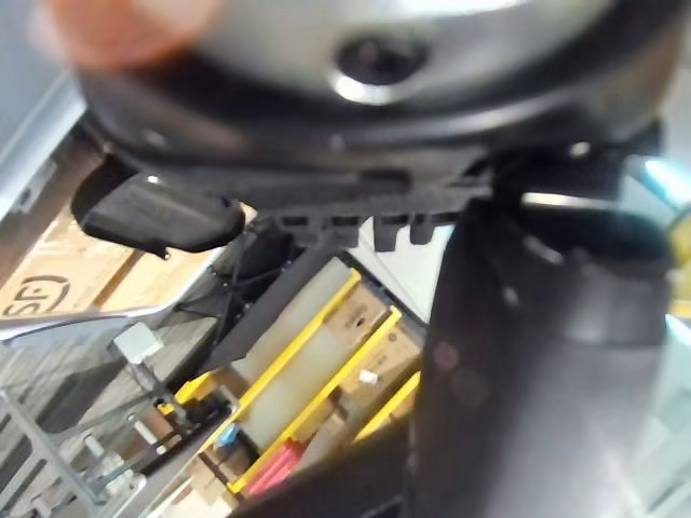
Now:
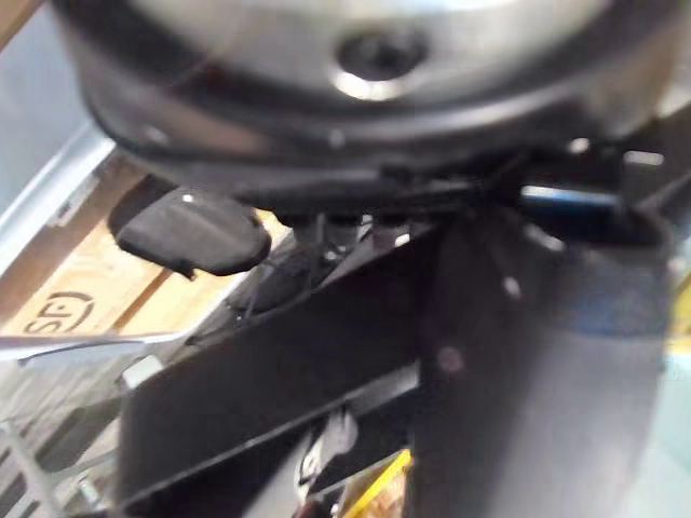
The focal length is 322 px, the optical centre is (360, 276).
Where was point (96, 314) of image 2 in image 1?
[74, 294]
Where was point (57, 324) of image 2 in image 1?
[36, 305]
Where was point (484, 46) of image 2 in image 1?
moved
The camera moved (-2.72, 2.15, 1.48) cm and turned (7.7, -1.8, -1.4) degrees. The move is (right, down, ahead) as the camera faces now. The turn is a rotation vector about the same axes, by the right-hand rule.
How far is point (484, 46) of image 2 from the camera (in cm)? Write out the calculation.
Match in image 1: it moved, so can't triangulate
Estimated depth ~ 4.1 cm
